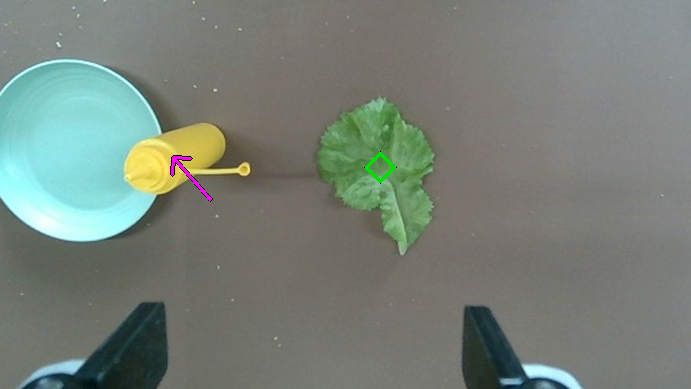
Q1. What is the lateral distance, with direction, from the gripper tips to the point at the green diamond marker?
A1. Right by 4.4 cm.

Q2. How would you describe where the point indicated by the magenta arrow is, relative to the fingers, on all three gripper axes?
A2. Left by 13.3 cm; up by 1.1 cm; forward by 25.3 cm.

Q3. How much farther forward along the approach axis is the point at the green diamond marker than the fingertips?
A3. ~38.6 cm.

